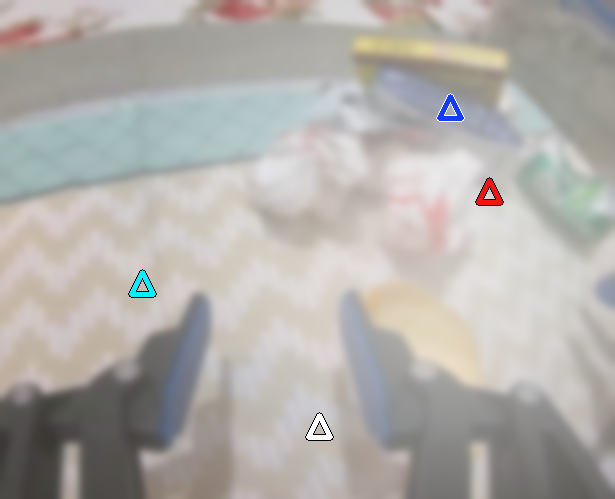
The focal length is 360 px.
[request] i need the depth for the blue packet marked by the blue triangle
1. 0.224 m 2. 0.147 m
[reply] 1
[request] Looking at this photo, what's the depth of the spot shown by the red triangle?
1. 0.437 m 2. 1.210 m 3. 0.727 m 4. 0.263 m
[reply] 4
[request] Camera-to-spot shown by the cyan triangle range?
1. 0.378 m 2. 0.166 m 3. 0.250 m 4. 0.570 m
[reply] 2
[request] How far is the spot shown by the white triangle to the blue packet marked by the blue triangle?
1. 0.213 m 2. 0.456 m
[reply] 1
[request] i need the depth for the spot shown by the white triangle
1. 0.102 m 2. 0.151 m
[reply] 2
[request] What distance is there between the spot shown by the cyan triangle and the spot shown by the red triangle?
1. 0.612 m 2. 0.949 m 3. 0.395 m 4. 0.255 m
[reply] 4
